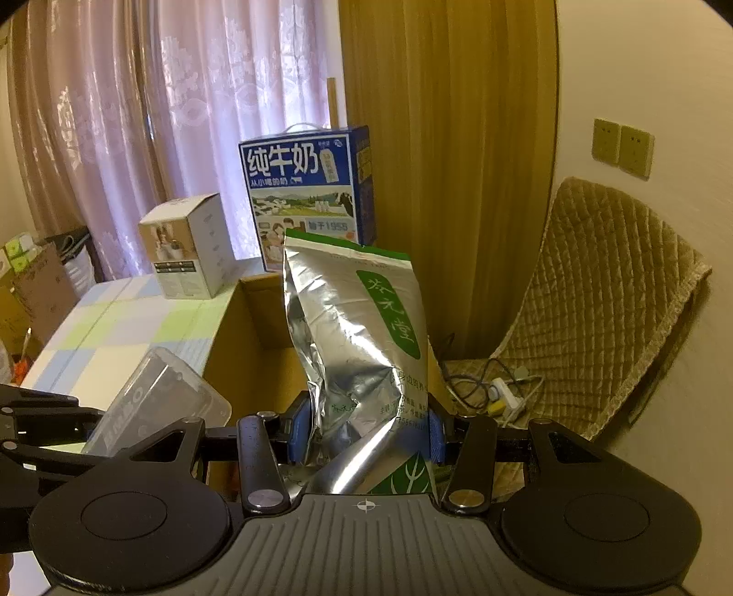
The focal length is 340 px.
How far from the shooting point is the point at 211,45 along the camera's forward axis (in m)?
1.01

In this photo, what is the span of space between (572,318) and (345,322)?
67.8cm

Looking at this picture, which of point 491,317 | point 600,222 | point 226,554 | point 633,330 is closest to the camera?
point 226,554

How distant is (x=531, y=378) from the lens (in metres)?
0.79

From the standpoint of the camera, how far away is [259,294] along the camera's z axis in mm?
447

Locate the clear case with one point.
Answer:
(160,404)

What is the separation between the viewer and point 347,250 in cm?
16.1

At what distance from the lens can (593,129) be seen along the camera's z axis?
52.8cm

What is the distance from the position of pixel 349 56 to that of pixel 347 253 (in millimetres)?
612

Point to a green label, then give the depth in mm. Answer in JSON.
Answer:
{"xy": [390, 315], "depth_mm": 133}

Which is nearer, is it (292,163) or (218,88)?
(292,163)

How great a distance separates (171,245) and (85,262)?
1244 mm

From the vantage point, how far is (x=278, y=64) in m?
1.11

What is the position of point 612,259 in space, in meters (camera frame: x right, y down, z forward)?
(0.456, -0.107, 0.507)

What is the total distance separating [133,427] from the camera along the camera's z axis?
13.0 centimetres

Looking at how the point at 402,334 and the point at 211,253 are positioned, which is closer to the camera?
the point at 402,334

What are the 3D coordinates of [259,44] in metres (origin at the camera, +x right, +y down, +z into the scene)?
(-0.437, -1.141, 1.052)

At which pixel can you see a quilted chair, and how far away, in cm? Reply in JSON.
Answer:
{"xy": [595, 312], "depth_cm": 56.1}

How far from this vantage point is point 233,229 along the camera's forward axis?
1541 millimetres

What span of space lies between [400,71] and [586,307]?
606mm

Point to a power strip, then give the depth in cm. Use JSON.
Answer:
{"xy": [504, 394], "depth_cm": 75.1}
